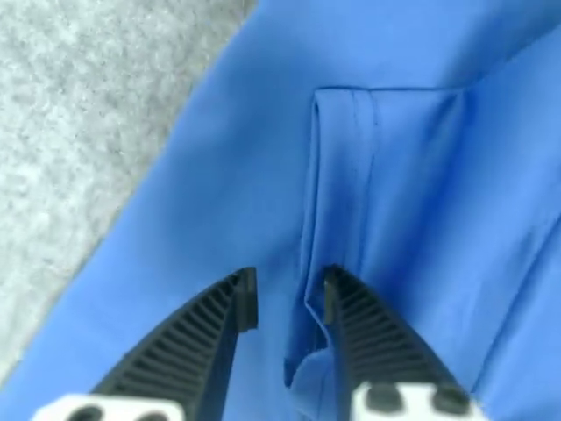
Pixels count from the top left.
Compared with the spot at (308, 77), is the spot at (127, 185) closer to the camera? nope
Compared with the spot at (32, 236), is the spot at (518, 189) closer to the camera? yep
What's the z-distance of the spot at (184, 120) from the camera, in cm? Depth: 13.7 centimetres.
